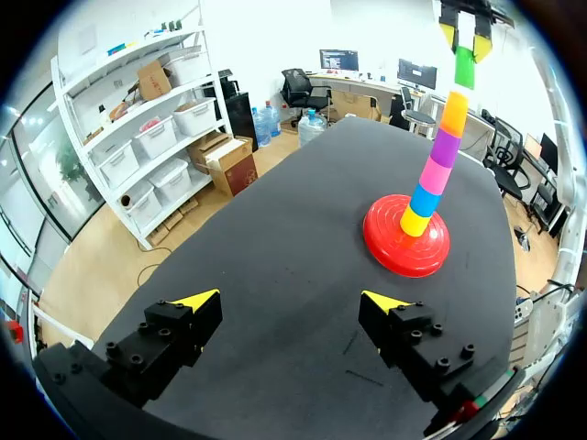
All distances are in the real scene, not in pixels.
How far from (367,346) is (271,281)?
167 millimetres

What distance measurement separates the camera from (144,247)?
1294 mm

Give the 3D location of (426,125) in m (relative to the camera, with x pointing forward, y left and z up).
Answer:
(1.198, -1.030, 0.820)

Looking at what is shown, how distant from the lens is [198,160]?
58.17 inches

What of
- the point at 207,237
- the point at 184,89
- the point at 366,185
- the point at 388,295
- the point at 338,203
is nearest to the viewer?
the point at 388,295

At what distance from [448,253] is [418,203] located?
0.135m

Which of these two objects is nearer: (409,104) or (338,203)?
(338,203)

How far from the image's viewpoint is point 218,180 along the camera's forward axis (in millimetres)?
1503

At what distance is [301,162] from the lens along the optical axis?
0.504m

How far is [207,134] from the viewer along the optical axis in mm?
1431

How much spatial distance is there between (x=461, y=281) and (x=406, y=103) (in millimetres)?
1882

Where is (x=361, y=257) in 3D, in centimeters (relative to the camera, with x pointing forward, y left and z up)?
(29.9, -9.8, -5.3)

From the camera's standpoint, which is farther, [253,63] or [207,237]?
[253,63]

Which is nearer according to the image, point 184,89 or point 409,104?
point 184,89

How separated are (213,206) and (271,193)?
1365 millimetres

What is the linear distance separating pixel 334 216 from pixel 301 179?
0.467 feet

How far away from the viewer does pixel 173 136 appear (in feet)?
3.595

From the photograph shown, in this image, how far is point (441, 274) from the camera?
0.257 meters

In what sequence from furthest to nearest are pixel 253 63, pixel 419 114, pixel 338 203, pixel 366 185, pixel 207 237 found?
pixel 253 63 → pixel 419 114 → pixel 366 185 → pixel 338 203 → pixel 207 237

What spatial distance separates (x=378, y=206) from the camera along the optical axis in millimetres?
336

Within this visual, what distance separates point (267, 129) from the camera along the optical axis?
6.943 feet

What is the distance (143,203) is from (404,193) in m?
1.630

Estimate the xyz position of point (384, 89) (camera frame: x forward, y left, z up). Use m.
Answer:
(1.666, -0.955, 1.547)
